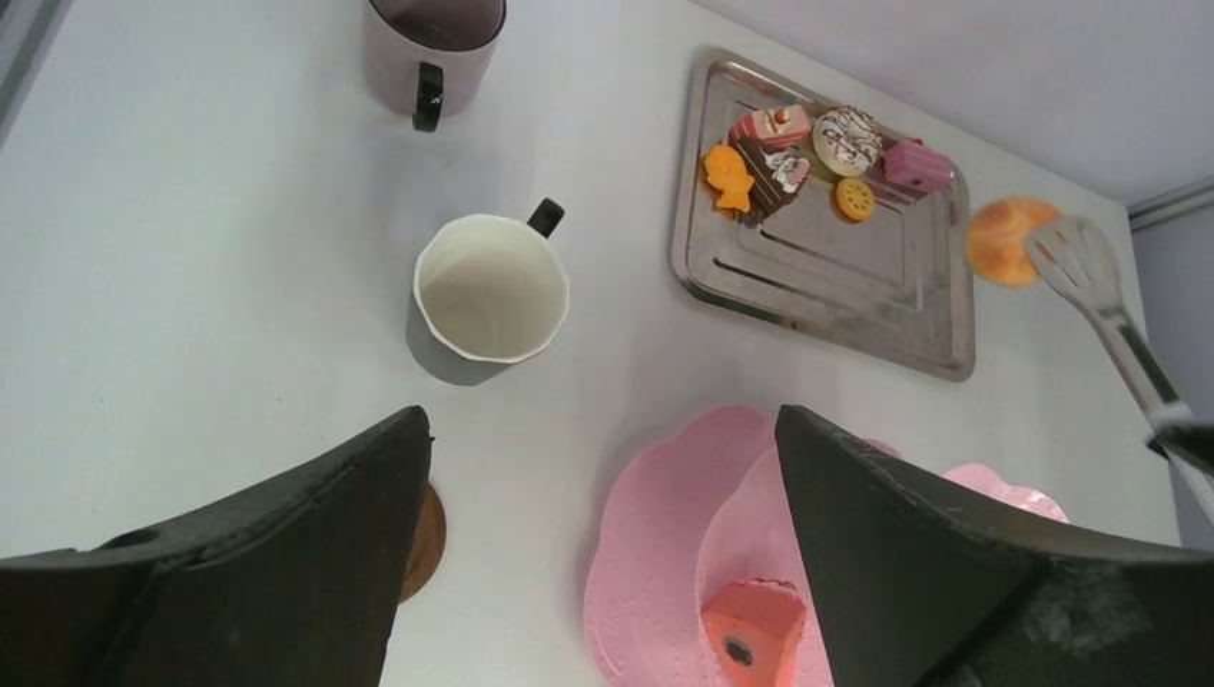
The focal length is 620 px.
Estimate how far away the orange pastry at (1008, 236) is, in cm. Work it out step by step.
Physical size ≈ 6.5 cm
Edge pixels: (992, 283), (1023, 197)
Size in pixels = √((1023 - 992)² + (283 - 197)²) = 91 px
Depth = focal length · physical size / size in pixels = 620 · 6.5 / 91 = 44.3 cm
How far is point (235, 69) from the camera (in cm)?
41.1
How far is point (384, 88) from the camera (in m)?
0.426
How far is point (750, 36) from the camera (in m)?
0.615
